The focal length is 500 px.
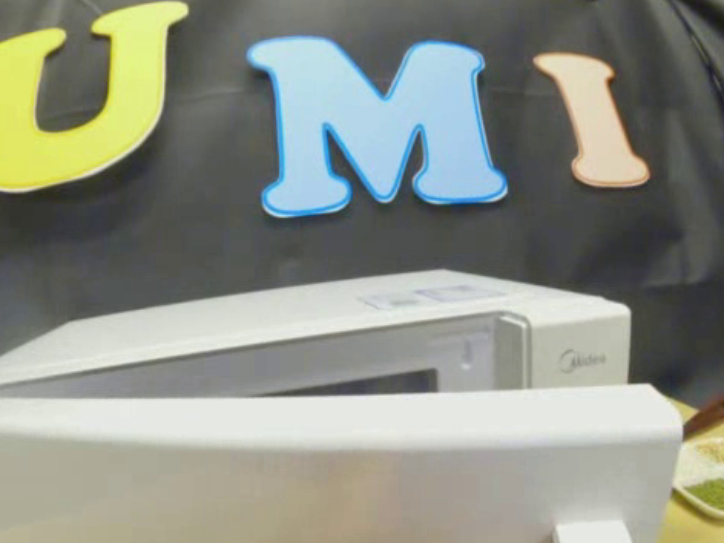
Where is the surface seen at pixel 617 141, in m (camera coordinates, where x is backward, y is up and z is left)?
(-0.802, 0.297, -0.464)

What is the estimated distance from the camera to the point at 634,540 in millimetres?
123

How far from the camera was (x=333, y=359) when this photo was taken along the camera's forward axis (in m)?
0.239

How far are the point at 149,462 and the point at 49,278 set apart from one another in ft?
1.753

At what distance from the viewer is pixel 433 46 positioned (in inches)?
28.94

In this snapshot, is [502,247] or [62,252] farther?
[502,247]

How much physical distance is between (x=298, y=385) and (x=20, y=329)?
0.507 m

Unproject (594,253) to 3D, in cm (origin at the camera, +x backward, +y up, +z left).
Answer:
(-75.0, 4.8, -38.1)

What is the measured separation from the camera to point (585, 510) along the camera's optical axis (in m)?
0.124

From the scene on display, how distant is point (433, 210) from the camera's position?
2.307 ft

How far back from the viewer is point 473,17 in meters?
0.768

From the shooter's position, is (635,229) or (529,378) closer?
(529,378)

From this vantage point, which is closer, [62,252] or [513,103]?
[62,252]

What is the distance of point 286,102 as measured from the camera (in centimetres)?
66.0

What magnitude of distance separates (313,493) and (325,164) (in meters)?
0.594

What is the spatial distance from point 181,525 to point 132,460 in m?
0.032

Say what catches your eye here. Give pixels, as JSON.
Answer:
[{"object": "white microwave", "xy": [353, 325]}]

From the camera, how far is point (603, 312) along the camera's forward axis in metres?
0.266
